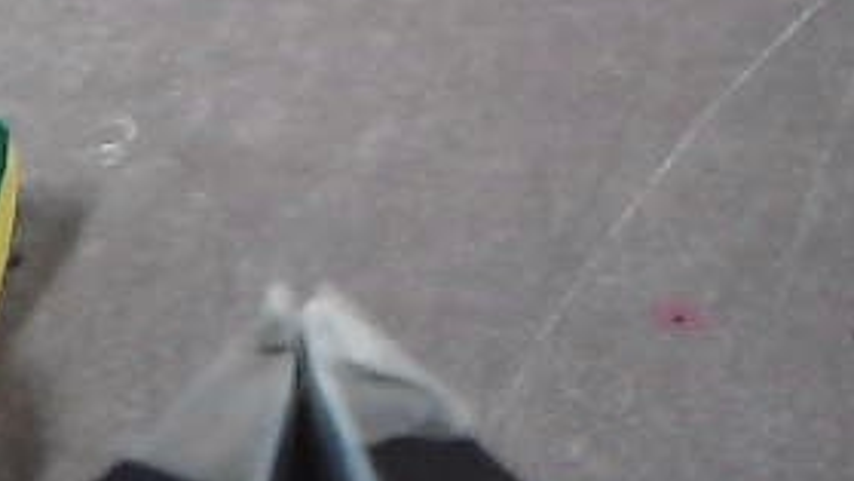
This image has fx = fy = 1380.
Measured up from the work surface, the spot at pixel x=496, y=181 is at zero centimetres.
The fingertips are twelve centimetres off the work surface.
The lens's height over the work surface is twenty-two centimetres.
